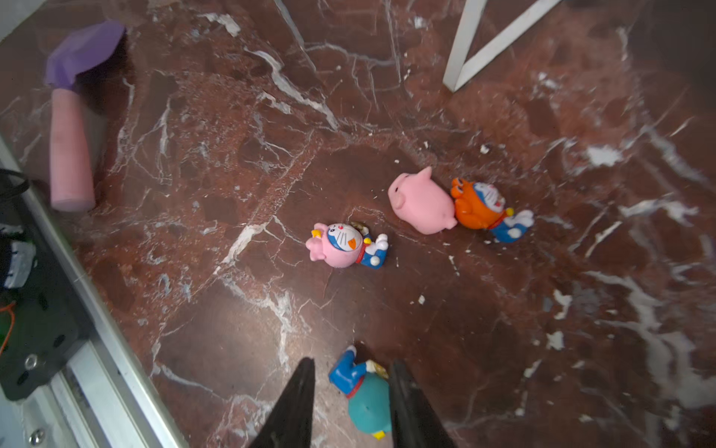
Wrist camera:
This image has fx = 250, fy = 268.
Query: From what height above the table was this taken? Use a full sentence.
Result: The camera is 7.3 inches above the table.
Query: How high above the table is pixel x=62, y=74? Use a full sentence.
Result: Measured up from the table, pixel x=62, y=74 is at 1.0 inches.
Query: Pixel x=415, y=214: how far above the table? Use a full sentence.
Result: Measured up from the table, pixel x=415, y=214 is at 0.8 inches.
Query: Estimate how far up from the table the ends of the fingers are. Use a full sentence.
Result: The tool tip's height over the table is 3.3 inches.
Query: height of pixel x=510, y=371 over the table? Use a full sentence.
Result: Pixel x=510, y=371 is 0.0 inches above the table.
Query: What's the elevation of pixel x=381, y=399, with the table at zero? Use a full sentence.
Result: Pixel x=381, y=399 is 0.9 inches above the table.
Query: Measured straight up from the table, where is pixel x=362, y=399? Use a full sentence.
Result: Measured up from the table, pixel x=362, y=399 is at 0.9 inches.
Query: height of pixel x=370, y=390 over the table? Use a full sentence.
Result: Pixel x=370, y=390 is 0.9 inches above the table.
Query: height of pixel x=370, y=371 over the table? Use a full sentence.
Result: Pixel x=370, y=371 is 0.9 inches above the table.
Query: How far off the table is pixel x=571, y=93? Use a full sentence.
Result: Pixel x=571, y=93 is 0.0 inches above the table.
